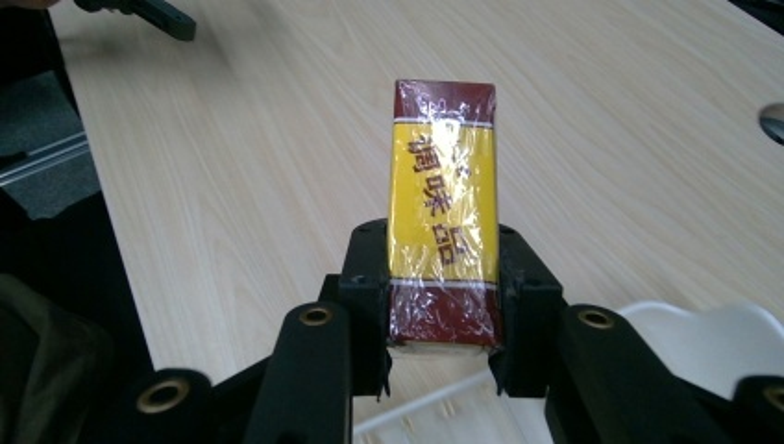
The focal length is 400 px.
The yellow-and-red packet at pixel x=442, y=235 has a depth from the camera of 87 millimeters.
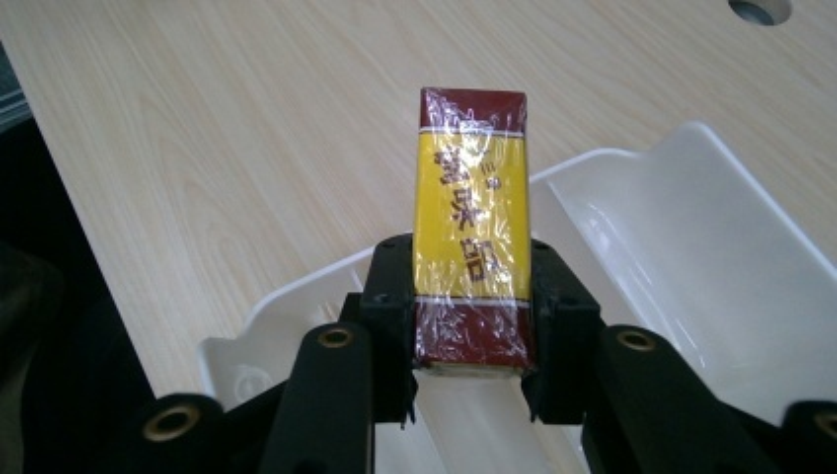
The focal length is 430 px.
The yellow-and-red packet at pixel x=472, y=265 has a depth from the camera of 87 millimeters.
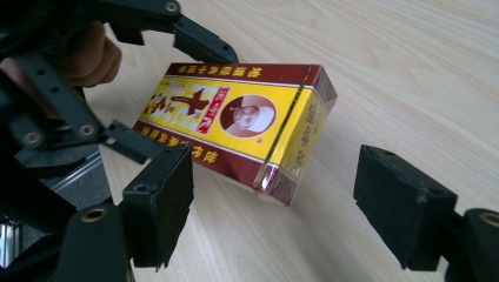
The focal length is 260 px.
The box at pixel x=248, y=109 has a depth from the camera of 118 millimeters.
